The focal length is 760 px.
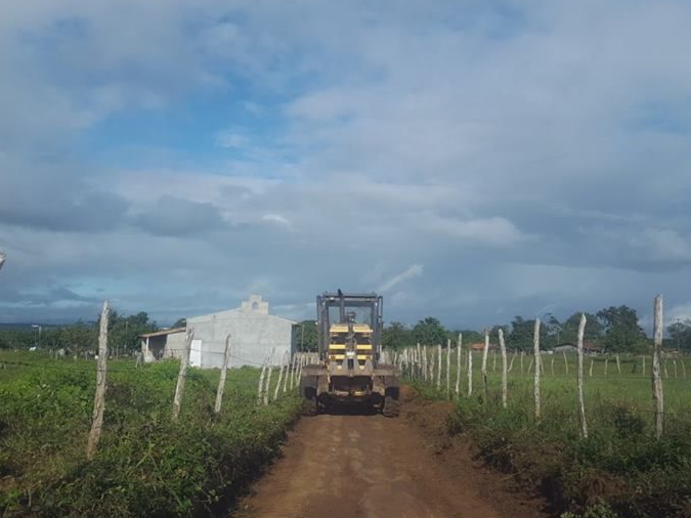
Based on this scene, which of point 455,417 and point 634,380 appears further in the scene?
point 634,380

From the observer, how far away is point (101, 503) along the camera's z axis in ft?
20.4

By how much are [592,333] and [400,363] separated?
25.0 m

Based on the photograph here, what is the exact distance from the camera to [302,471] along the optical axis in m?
13.4

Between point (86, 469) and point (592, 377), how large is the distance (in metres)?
29.8

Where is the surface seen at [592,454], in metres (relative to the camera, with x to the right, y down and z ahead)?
(3.14, 2.49, 9.74)

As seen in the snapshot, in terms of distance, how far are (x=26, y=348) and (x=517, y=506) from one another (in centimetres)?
4245

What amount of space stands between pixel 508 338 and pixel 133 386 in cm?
5299

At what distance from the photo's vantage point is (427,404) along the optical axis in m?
24.4

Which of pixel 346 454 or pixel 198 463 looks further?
pixel 346 454

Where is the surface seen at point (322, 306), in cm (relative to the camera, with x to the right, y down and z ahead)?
(-76, 161, 2561)

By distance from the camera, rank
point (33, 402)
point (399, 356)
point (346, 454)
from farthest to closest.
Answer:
point (399, 356) → point (346, 454) → point (33, 402)

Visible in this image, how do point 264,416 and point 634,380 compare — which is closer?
point 264,416

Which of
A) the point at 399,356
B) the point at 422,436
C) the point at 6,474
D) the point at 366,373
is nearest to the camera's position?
the point at 6,474

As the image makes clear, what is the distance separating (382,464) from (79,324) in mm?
50656

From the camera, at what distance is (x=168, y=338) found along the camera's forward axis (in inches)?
2214

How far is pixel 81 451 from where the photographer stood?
7.63 meters

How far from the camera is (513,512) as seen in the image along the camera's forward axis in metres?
10.3

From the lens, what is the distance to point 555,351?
195ft

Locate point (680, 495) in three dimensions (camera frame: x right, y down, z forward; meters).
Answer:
(3.31, 2.35, 7.57)

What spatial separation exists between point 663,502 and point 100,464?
5.50 m

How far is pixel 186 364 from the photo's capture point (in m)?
10.9

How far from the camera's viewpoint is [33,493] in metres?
5.85
